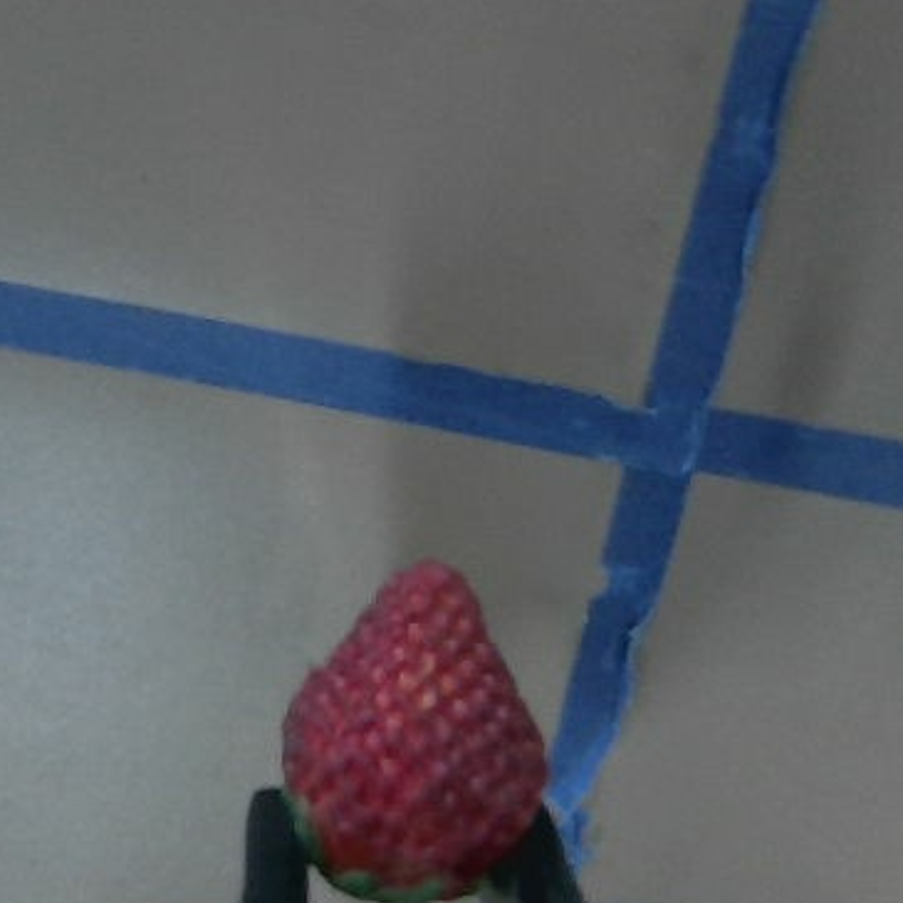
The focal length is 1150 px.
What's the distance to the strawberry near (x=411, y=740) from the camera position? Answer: roughly 12.9 centimeters
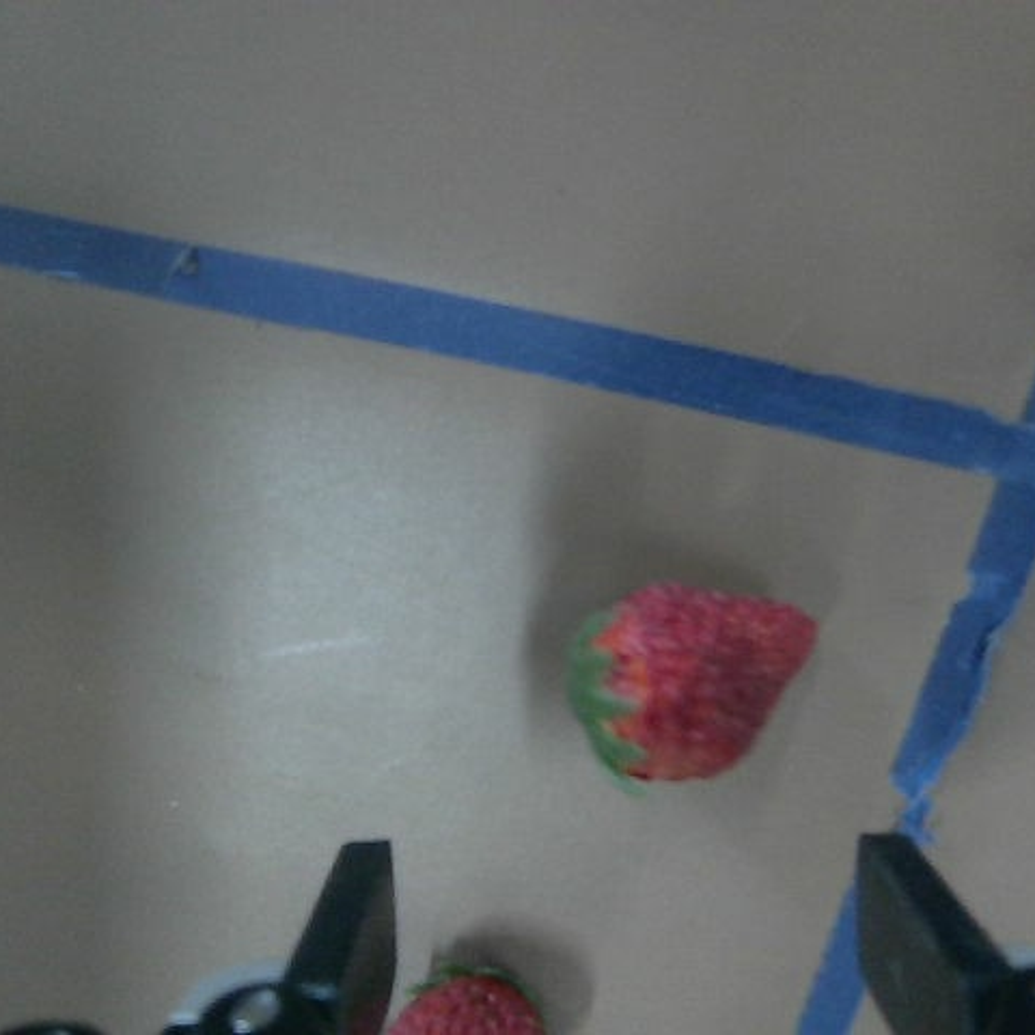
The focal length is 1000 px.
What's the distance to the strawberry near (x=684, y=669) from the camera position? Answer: roughly 15.0 centimeters
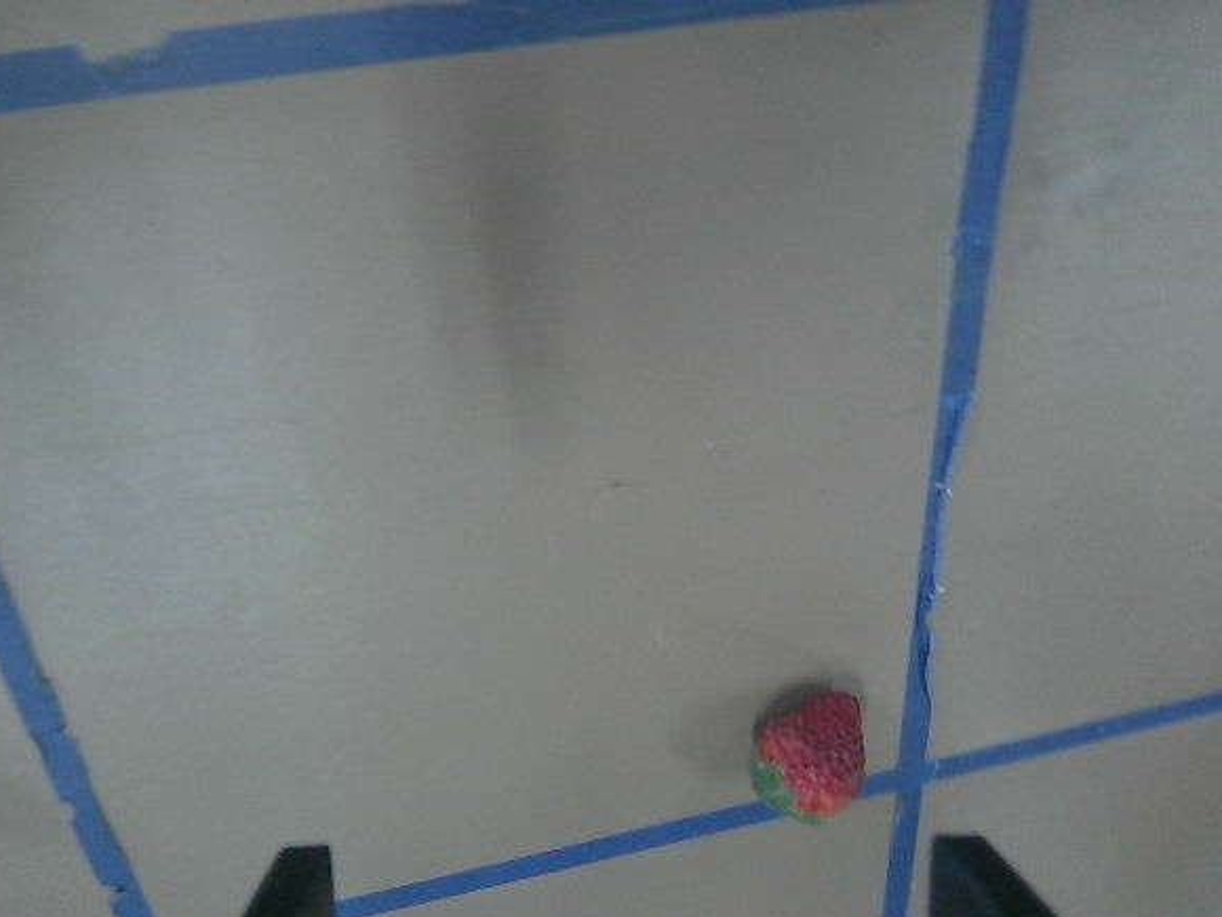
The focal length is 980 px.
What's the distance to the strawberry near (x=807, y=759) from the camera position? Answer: roughly 27.3 centimeters
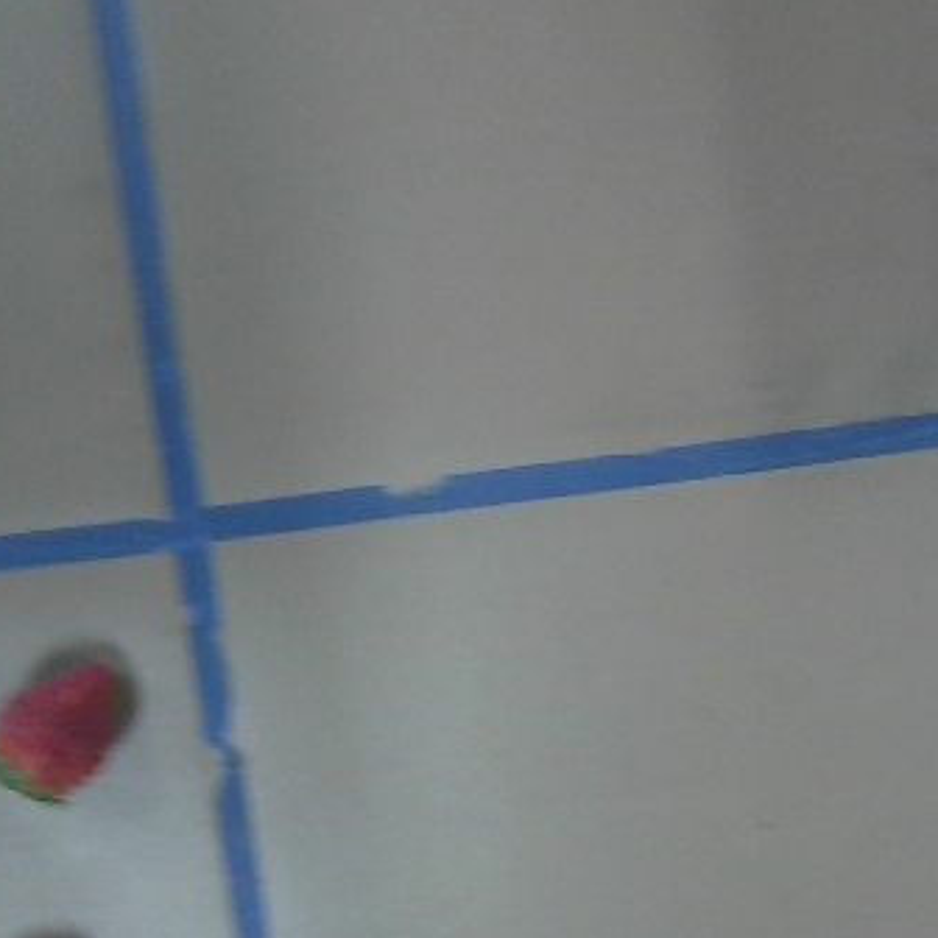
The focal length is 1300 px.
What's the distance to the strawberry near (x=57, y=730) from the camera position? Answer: roughly 33.6 centimeters
